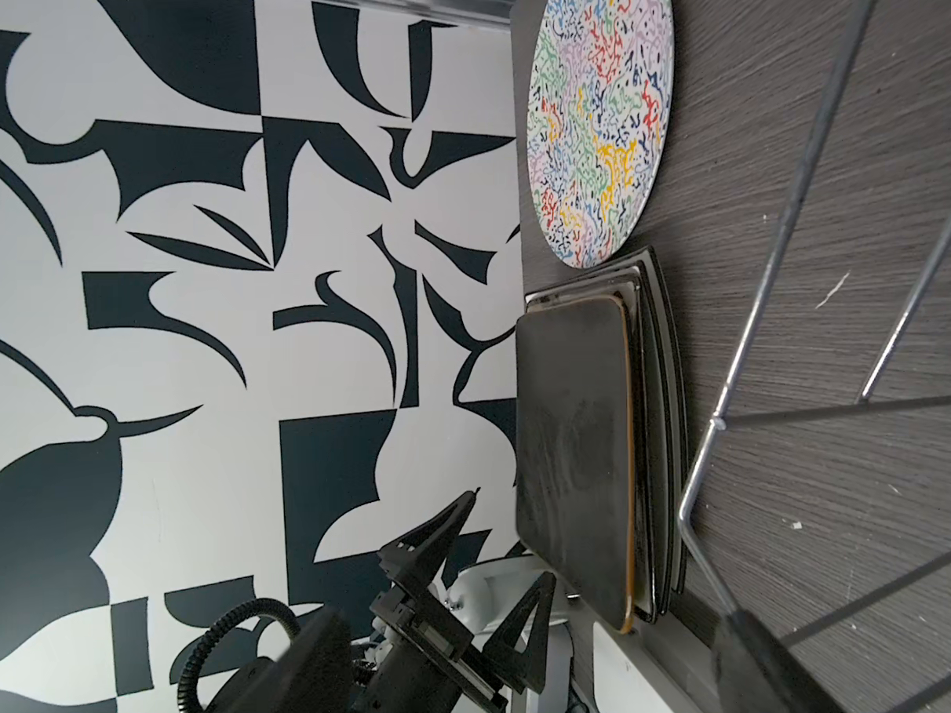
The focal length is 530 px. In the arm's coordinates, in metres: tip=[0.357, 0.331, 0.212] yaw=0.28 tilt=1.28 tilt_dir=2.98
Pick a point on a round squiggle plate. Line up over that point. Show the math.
Round squiggle plate: at (603, 52)
Where the gripper would land: (529, 636)
Offset right in the image ≈ -0.303 m (as if seen from straight overhead; perspective puts the point's pixel right of the landing spot)
Offset up in the image ≈ 0.248 m
Image right, in the arm's axes = (cos(yaw), sin(yaw)) = (cos(0.28), sin(0.28)) = (0.961, 0.276)
Image up, in the arm's axes = (-sin(yaw), cos(yaw)) = (-0.276, 0.961)
Move = offset right * image right + offset up * image up = -0.303 * (0.961, 0.276) + 0.248 * (-0.276, 0.961) = (-0.360, 0.155) m
New position = tip + move = (0.357, 0.331) + (-0.360, 0.155) = (-0.003, 0.486) m
Length of the move = sqrt((-0.360)^2 + 0.155^2) = 0.392 m
Lined up to begin with (within 0.02 m)? 0.392 >= 0.02, so no
